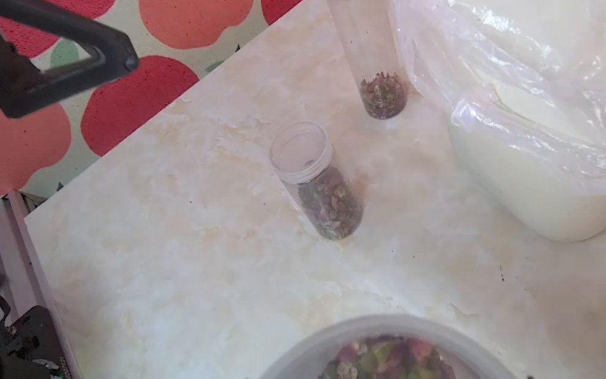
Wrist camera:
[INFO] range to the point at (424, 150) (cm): 45.0
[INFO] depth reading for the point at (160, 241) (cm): 52.6
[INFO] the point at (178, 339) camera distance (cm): 44.9
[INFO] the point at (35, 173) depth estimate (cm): 68.5
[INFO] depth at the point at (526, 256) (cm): 34.9
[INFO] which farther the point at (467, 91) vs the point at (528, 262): point at (528, 262)
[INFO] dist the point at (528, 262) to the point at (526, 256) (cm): 0.6
